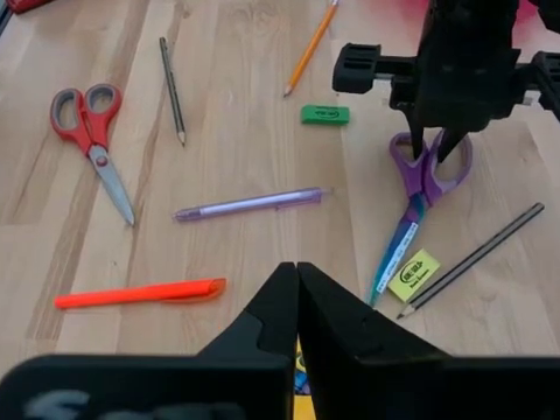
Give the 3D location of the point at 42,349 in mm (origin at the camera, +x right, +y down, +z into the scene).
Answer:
(-180, 106, 273)

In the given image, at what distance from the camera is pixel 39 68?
42.8 cm

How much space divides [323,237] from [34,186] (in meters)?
0.277

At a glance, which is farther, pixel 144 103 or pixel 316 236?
pixel 144 103

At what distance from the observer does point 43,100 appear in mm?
403

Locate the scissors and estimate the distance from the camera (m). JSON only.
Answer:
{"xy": [421, 187], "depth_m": 0.345}

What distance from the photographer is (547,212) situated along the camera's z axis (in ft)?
1.121

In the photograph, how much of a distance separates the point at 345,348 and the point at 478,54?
25.1 centimetres

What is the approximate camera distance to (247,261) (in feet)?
1.025

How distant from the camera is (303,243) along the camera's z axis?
32.2 centimetres

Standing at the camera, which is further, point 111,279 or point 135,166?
point 135,166

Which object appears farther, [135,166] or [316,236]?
[135,166]

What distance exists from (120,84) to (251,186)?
205 mm

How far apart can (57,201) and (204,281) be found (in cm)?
16.8

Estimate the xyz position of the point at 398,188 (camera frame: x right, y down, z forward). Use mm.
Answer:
(107, -20, 352)

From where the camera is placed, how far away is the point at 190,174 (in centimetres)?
35.5

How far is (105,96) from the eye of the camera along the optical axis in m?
0.404

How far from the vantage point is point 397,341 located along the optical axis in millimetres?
63
